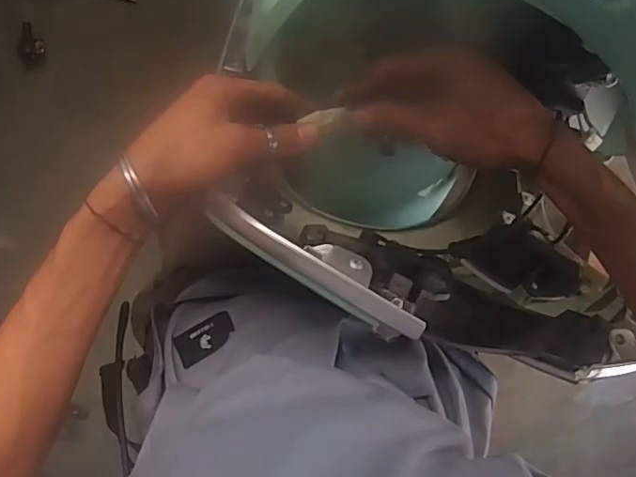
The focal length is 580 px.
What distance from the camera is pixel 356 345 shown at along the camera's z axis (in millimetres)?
435

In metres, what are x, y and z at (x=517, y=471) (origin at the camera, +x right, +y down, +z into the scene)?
(0.121, 0.136, 0.311)

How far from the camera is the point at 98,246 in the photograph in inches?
13.01

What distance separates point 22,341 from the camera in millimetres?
317

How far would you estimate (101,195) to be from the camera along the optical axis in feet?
1.07

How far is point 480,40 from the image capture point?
13.53 inches

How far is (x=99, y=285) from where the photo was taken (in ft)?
1.11

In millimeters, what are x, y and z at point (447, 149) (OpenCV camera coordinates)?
(79, -56, 349)

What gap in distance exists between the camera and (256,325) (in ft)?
1.36

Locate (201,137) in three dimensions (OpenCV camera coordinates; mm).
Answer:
(-70, -62, 344)

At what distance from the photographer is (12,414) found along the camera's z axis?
309mm

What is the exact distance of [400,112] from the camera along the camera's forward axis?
14.17 inches
